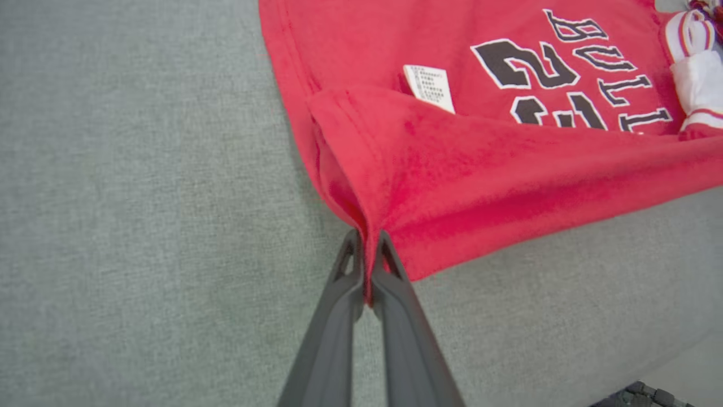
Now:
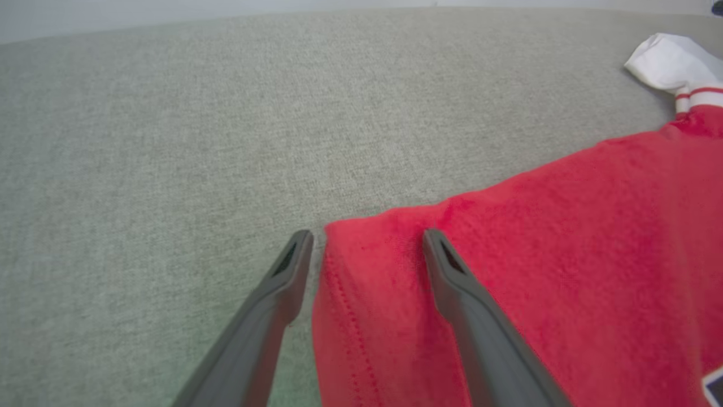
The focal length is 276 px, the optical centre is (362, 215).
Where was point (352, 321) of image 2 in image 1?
[278, 30]
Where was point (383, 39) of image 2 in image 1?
out of view
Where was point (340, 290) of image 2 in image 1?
[273, 18]
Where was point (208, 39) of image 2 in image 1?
out of view
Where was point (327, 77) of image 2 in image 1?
out of view
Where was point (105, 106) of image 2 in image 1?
out of view
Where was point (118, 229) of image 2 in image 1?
out of view
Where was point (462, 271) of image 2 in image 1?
on the gripper
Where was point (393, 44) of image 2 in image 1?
out of view
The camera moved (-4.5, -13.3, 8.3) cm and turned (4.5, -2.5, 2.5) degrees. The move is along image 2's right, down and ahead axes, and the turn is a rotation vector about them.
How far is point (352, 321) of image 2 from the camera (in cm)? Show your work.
In image 1: (278, 30)
Lens distortion: small
Corrected for the turn = (278, 30) rotated by (-4.5, 2.5, -2.5) degrees = (288, 65)
Parallax in y = 65 - 321 = -256 px
Pixels from centre = 65 - 215 = -150 px
Depth = (focal length · move down - pixels from centre · move ahead) / parallax = (276 · (-13.3) - (-150) · 8.3) / (-256) = (-3670.8 - (-1245)) / (-256) = -2425.8 / (-256) = 9.5 cm
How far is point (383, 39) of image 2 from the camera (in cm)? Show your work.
In image 1: out of view, so can't triangulate
Depth ≈ 18.2 cm
